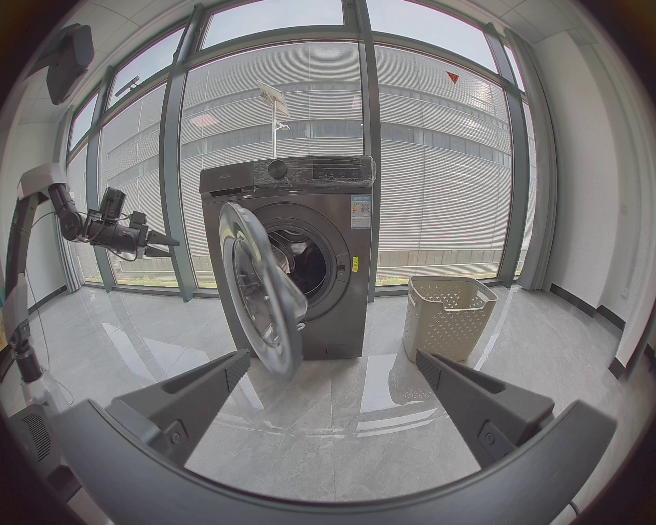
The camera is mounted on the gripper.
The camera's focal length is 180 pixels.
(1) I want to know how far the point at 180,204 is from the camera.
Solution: About 1.11 m.
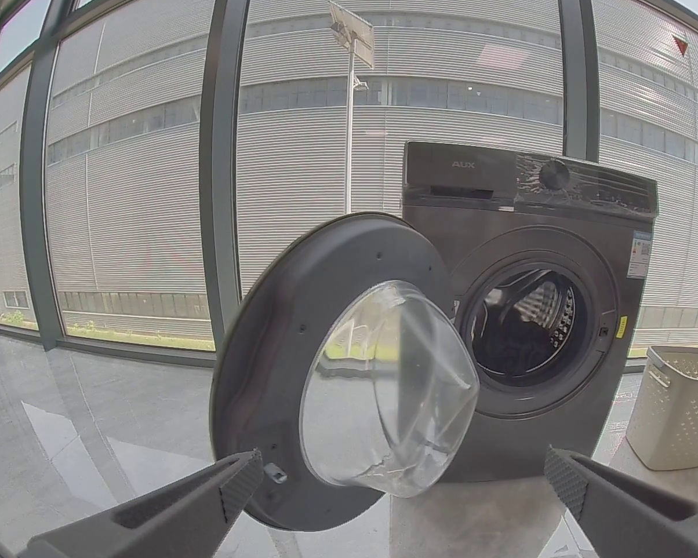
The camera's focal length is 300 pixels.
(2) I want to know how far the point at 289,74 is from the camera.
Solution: About 1.14 m.
